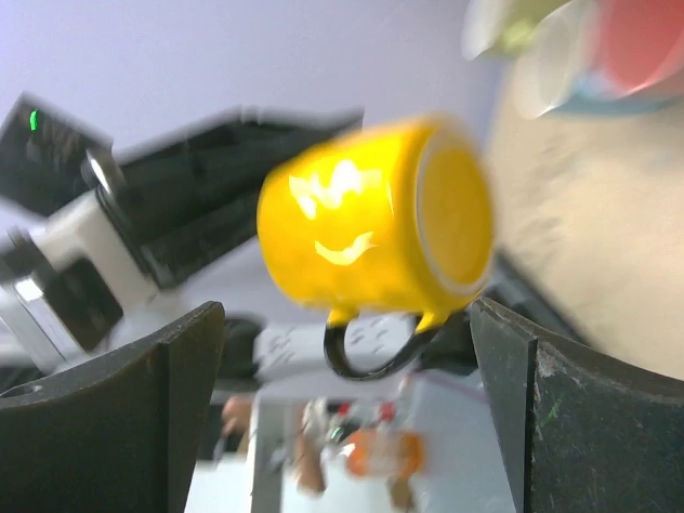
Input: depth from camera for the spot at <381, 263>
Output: 16.8 centimeters
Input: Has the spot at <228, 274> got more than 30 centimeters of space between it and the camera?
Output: yes
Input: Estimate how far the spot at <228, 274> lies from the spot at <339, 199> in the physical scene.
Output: 55.8 centimeters
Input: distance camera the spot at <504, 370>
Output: 11.7 centimeters
